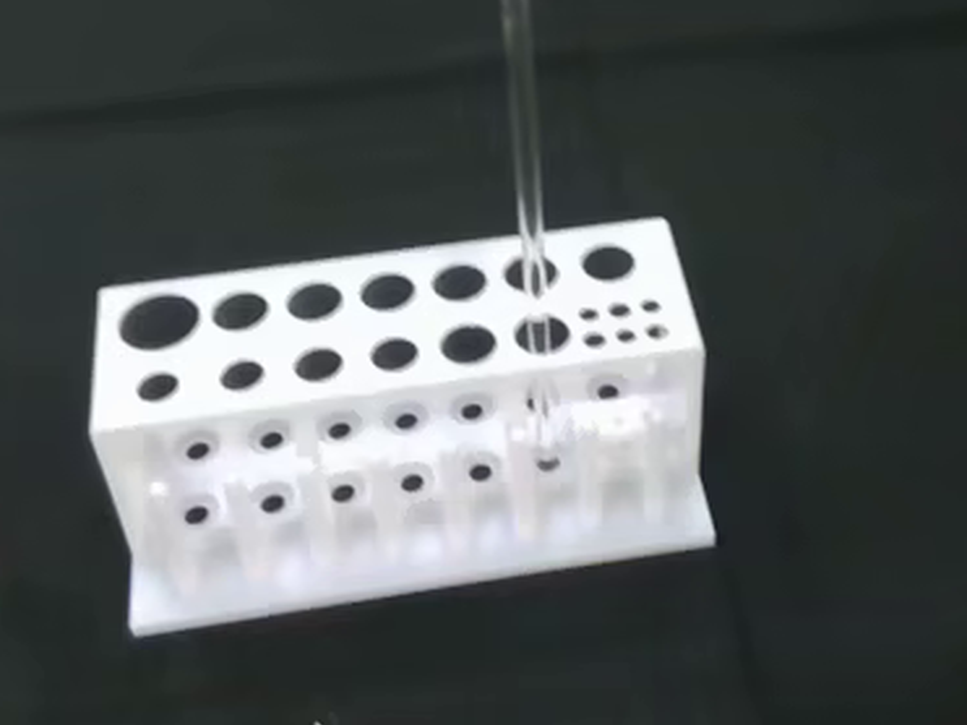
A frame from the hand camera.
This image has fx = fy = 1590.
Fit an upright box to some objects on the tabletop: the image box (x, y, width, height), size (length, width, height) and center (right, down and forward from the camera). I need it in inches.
1. white test tube rack: [91, 219, 623, 417]; [8.9, 3.9, 3.5]; [-1.1, 0.9, 25.4] in

